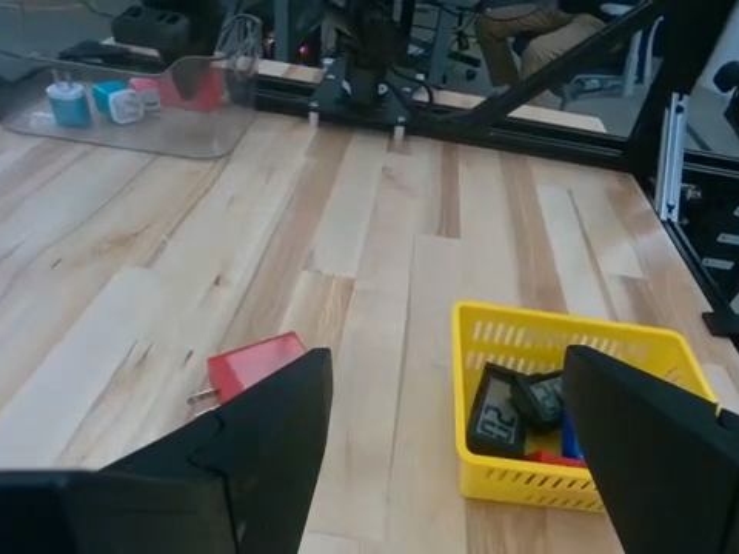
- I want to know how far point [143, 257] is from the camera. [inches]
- I'd say 16.0 in.
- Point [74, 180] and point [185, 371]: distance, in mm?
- Straight line: 265 mm.
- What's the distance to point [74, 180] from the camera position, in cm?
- 48.2 cm from the camera.
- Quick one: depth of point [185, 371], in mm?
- Around 327 mm.
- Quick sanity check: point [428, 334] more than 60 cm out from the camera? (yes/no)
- No.
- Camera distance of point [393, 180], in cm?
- That's 54.6 cm.
